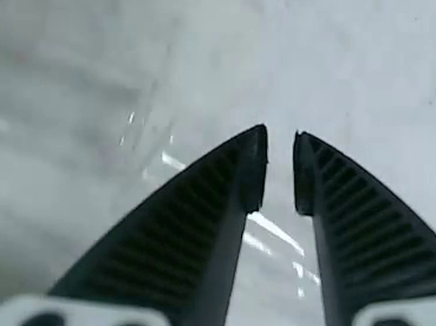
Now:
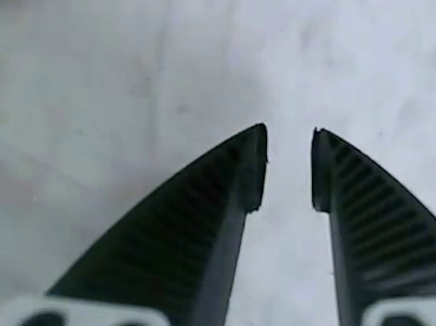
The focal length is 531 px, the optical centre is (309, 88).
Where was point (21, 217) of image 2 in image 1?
[24, 100]
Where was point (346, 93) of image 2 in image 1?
out of view
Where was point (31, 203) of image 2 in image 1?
[30, 89]
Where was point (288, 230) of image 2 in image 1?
[229, 99]
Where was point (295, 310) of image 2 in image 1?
hidden
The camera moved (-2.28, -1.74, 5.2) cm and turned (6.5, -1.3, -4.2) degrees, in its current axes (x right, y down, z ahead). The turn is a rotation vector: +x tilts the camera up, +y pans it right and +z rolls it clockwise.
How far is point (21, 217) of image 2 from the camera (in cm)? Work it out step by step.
Match in image 1: (24, 100)
Lens distortion: small
Without the rotation = (24, 100) rotated by (-6.5, 1.3, 4.2) degrees = (35, 140)
Disparity in y = 140 - 217 = -77 px
Pixels from centre = 140 - 88 = 52 px
Depth = (focal length × move down - pixels from centre × move ahead) / disparity = (531 × (-1.74) - 52 × 5.2) / (-77) = (-923.94 - 270.4) / (-77) = -1194.34 / (-77) = 15.5 cm
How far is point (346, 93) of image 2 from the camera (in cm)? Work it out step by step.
Match in image 1: out of view, so can't triangulate
Depth ≈ 17.1 cm
